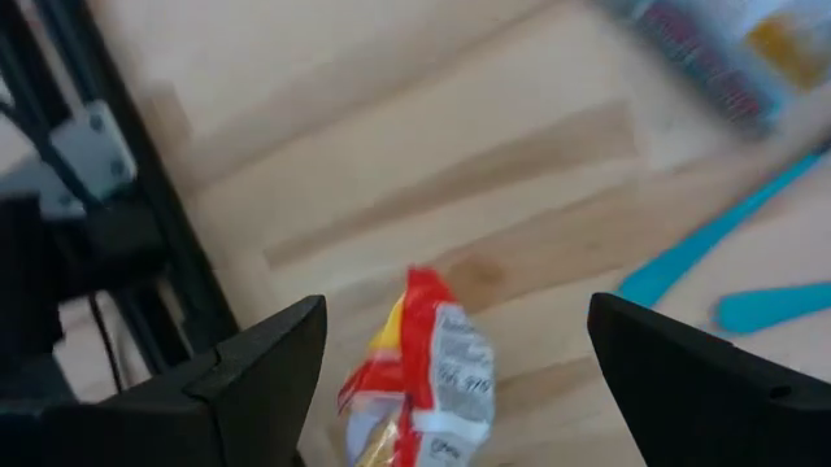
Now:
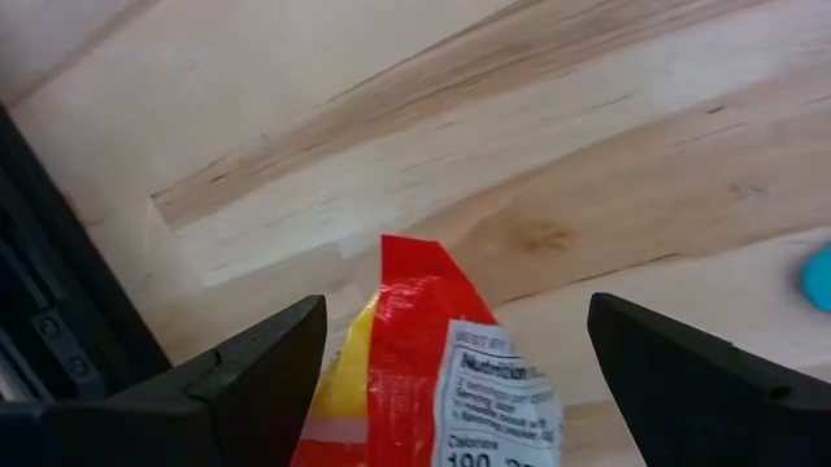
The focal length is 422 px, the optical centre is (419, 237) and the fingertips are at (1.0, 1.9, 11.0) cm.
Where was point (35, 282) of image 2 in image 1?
[181, 306]
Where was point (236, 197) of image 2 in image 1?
[314, 252]
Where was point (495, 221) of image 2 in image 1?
[463, 264]
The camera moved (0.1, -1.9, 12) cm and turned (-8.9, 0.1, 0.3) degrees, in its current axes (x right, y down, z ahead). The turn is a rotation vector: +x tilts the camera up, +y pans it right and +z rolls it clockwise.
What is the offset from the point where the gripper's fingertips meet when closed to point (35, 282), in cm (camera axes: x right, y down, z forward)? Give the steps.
Same point in image 1: (181, 306)
Lens distortion: small
With the camera's turn undone = (181, 306) rotated by (8.9, -0.1, -0.3) degrees = (183, 241)
Disparity in x = 183 - 35 = 148 px
Pixels from centre = 183 - 419 = -236 px
Depth = (focal length * move right - pixels from centre * move ahead) / disparity = (422 * 0.1 - (-236) * 12) / 148 = (42.2 - (-2832)) / 148 = 2874.2 / 148 = 19.4 cm
Right of the camera: about -17.9 cm
Down from the camera: about 2.1 cm
From the fingertips = (right, down, depth) - fingertips = (-17.9, 2.1, 19.4) - (1.0, 1.9, 11.0) = (-18.9, 0.2, 8.4) cm
Between the fingers? no
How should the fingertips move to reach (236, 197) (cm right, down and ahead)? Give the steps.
Same point in image 1: (314, 252)
Lens distortion: small
With the camera's turn undone = (314, 252) rotated by (8.9, -0.1, -0.3) degrees = (312, 187)
Disparity in x = 312 - 236 = 76 px
Pixels from centre = 312 - 419 = -107 px
Depth = (focal length * move right - pixels from centre * move ahead) / disparity = (422 * 0.1 - (-107) * 12) / 76 = (42.2 - (-1284)) / 76 = 1326.2 / 76 = 17.4 cm
Right of the camera = (x - centre x) * depth / focal length = (236 - 419) * 17.4 / 422 = -7.5 cm
Down from the camera = (y - centre y) * depth / focal length = (197 - 237) * 17.4 / 422 = -1.6 cm
From the fingertips = (right, down, depth) - fingertips = (-7.5, -1.6, 17.4) - (1.0, 1.9, 11.0) = (-8.5, -3.5, 6.4) cm
Between the fingers? no
